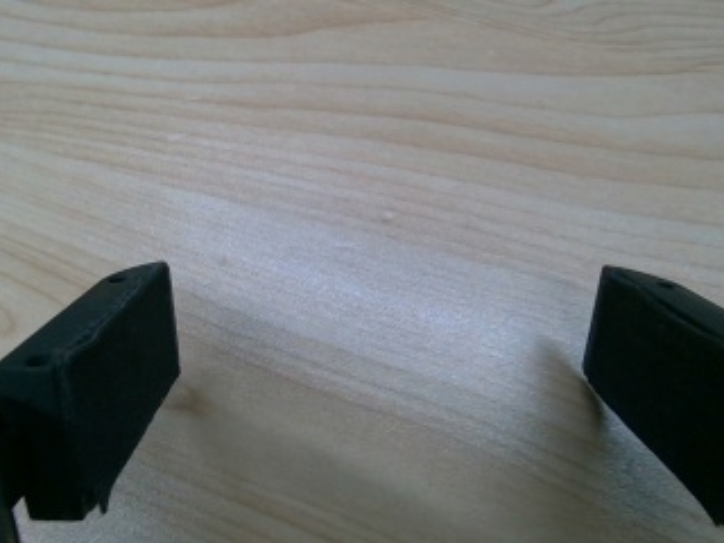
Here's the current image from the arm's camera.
pixel (575,351) z-depth	10.8 centimeters
pixel (537,62) z distance from camera	15.0 centimeters
pixel (154,59) z distance from camera	15.1 centimeters
depth diff pixel (593,354) - pixel (702,492)	2.7 centimeters
pixel (526,299) depth from viewpoint	11.3 centimeters
estimated depth of pixel (125,89)	14.5 centimeters
pixel (526,299) to pixel (702,492) dist	5.1 centimeters
